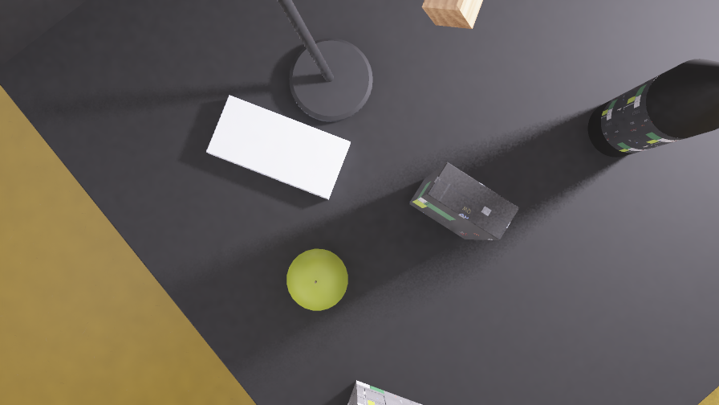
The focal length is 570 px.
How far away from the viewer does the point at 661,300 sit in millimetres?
755

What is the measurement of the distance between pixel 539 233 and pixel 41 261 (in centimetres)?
131.1

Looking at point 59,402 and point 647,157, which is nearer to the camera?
point 647,157

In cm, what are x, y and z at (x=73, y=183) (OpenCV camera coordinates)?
(-75.9, -5.0, 151.0)

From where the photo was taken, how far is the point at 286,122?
2.423ft

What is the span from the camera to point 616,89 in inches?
30.35

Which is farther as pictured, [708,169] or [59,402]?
[59,402]

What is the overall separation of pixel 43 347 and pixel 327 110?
1.186m

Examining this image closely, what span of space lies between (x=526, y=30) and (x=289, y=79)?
329mm

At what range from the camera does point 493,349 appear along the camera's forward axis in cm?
74.7

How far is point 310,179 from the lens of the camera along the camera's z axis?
735 millimetres

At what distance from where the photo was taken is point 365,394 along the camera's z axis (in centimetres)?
68.7

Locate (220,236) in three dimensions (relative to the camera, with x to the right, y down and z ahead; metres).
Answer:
(-0.183, 0.045, 0.749)

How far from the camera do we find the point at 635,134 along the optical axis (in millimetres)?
661

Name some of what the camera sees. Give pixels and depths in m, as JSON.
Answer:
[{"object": "box", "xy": [464, 204], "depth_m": 0.582}]

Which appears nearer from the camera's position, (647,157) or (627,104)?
(627,104)

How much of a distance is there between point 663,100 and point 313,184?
0.409 m

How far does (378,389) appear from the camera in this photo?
0.737m
